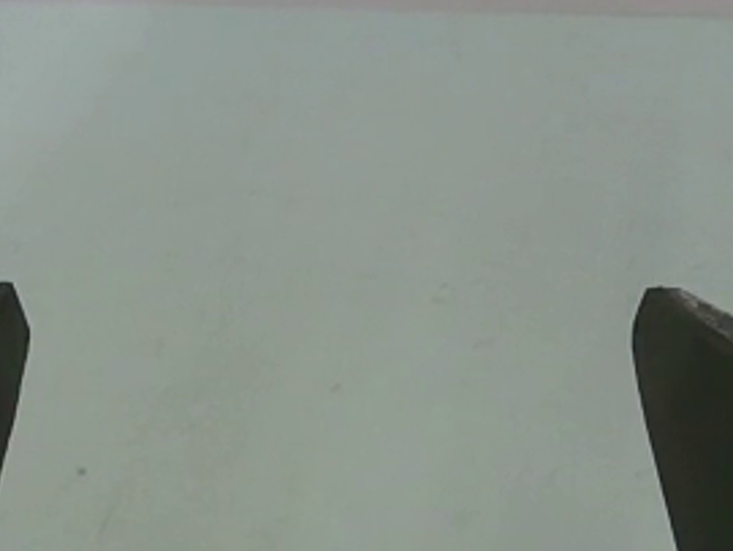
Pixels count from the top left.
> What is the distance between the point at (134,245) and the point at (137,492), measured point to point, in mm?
183 mm
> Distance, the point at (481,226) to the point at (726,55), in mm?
227 mm
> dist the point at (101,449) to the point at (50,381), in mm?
61 mm
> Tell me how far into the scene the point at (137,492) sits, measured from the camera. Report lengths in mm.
512 mm
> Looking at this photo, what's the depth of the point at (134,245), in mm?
645 mm
